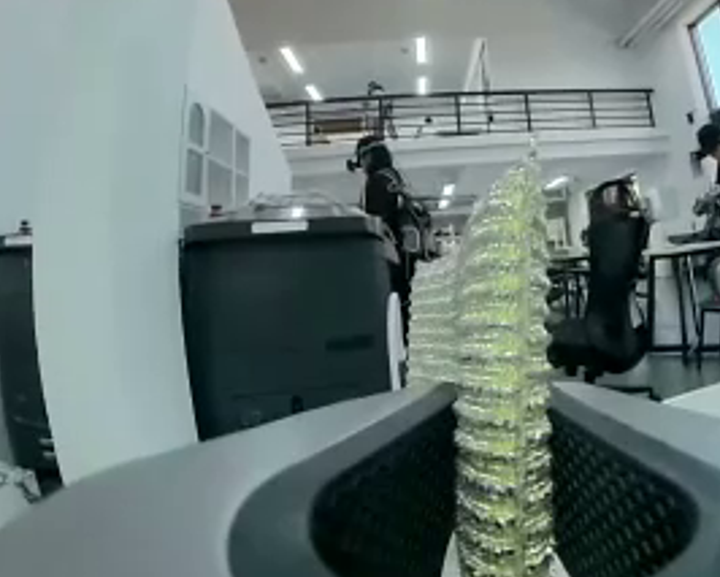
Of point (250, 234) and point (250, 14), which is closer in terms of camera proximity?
point (250, 234)

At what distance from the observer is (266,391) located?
1.033 m

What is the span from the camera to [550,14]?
197.27 inches

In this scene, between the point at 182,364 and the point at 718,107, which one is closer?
the point at 182,364

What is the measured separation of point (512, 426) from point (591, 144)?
693.2 cm

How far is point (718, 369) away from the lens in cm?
176.9

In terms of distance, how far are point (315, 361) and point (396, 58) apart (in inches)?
236.71

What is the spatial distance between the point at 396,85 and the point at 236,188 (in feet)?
14.087

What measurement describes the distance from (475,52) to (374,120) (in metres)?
1.955

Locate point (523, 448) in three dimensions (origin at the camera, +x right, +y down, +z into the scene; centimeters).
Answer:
(3.6, 3.9, 9.2)

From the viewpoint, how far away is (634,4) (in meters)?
4.422

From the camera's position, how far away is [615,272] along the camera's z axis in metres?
1.418

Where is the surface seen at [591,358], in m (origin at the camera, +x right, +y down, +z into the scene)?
(0.934, 0.338, 1.549)

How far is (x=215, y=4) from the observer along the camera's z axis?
240.2cm

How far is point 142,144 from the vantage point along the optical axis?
0.816 meters

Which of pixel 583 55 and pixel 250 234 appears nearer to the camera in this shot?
pixel 250 234

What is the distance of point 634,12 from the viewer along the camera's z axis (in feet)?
14.789

